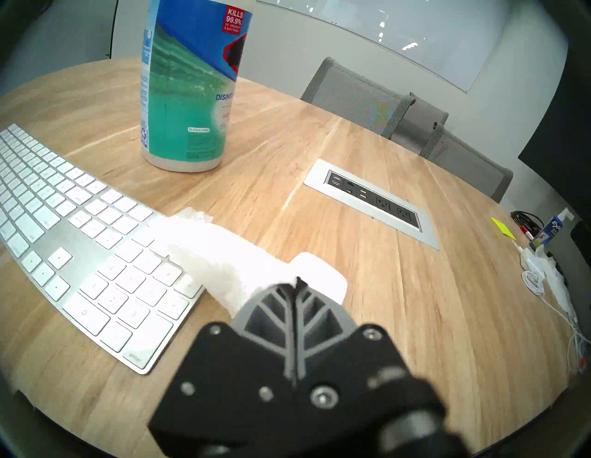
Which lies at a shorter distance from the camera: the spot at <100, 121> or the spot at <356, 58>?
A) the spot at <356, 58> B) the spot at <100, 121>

B) the spot at <100, 121>

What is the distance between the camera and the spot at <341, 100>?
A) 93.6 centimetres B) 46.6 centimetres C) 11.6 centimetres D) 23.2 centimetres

A) 93.6 centimetres

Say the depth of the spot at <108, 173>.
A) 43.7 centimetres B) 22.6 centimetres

B) 22.6 centimetres

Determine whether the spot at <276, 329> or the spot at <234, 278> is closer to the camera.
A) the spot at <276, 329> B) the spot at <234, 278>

A) the spot at <276, 329>

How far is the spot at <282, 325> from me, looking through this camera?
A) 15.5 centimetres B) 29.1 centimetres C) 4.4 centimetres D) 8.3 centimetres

D) 8.3 centimetres

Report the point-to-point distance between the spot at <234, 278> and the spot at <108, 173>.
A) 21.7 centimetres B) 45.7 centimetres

A) 21.7 centimetres

